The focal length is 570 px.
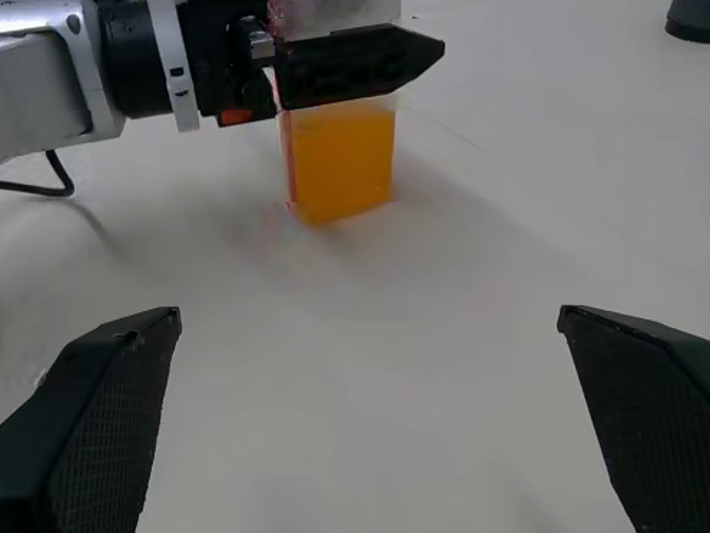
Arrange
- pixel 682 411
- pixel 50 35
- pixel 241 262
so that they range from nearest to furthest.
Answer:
pixel 682 411 → pixel 50 35 → pixel 241 262

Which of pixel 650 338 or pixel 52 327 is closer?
pixel 650 338

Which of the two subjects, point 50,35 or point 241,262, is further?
point 241,262

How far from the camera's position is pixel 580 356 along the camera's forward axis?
0.330ft

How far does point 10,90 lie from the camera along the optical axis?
0.22 metres

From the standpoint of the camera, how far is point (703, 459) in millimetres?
69

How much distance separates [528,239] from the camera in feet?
1.01

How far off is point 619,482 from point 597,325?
2.4cm

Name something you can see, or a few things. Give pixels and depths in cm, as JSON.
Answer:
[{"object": "orange drink", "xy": [341, 156], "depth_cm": 29.6}]

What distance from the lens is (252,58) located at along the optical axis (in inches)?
9.18

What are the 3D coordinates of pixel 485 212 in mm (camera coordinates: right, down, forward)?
(74, -30, 327)

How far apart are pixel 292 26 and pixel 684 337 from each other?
0.21 metres

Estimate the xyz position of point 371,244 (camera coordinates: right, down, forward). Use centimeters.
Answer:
(0.8, -1.2, 30.6)

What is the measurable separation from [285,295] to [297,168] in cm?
6.7

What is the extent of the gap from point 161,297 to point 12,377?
0.07m

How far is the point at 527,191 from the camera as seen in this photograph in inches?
13.49

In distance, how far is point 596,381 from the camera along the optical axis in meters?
0.10

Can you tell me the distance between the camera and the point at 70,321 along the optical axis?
261 millimetres
